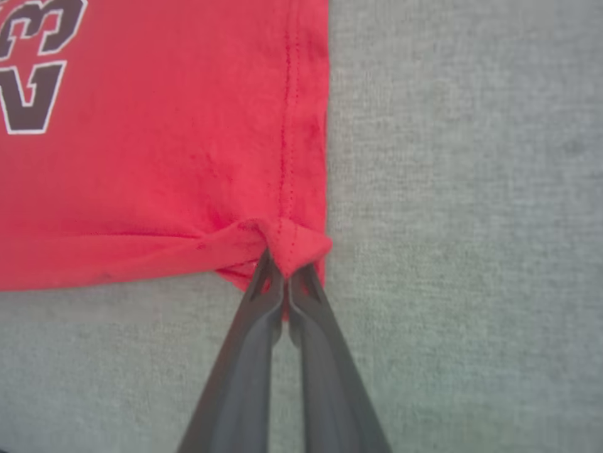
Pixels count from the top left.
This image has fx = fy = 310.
Estimate how far from the lens point (384, 399) is. (in cm) Leave out the unit. -> 10.1
Depth estimate for point (80, 231), please. (in cm) Leave out the unit. -> 13.7
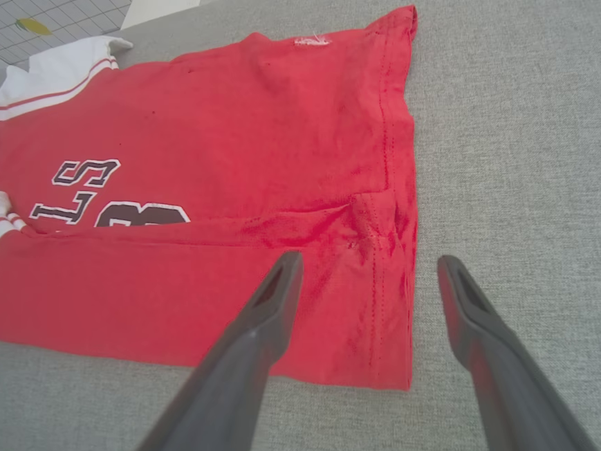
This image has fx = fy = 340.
Estimate how far from the lens point (537, 34) is. (in cm) Leave out the unit. -> 19.2
Depth estimate for point (121, 75), please. (in cm) Leave out the unit. -> 33.4
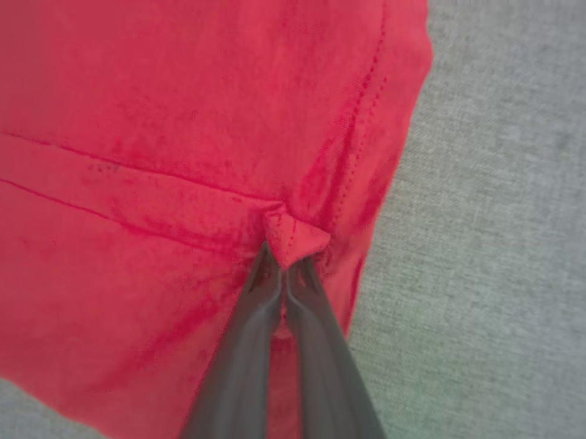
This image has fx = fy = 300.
Estimate how far from the lens point (247, 60) is. (in cm) Leave out the unit. -> 9.4
Depth estimate for point (517, 358), please. (in cm) Leave out the unit. -> 9.5
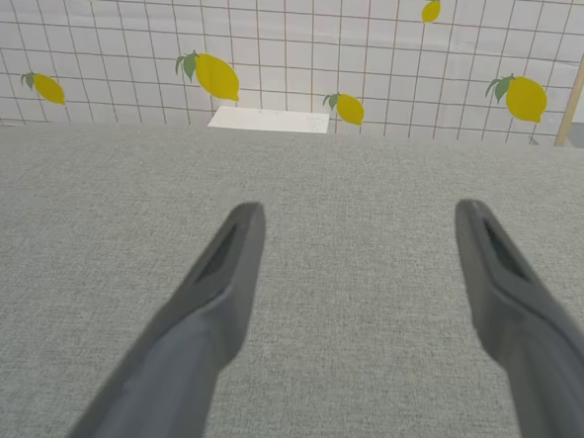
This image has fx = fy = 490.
Estimate how far from the lens point (537, 168) is. (in cm) Leave out the unit. -> 37.1
Depth estimate for point (63, 6), please. (in cm) Leave out the unit. -> 86.9
